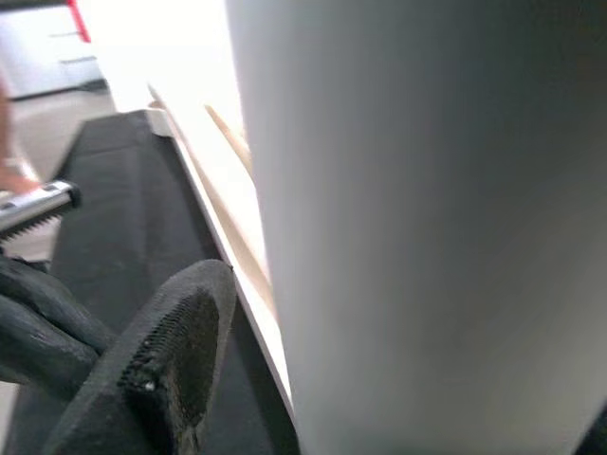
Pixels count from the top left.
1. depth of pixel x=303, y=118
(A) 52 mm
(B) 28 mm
(A)
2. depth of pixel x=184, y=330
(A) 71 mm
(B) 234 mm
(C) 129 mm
(A)
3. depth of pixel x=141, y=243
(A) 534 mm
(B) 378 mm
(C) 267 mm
(B)
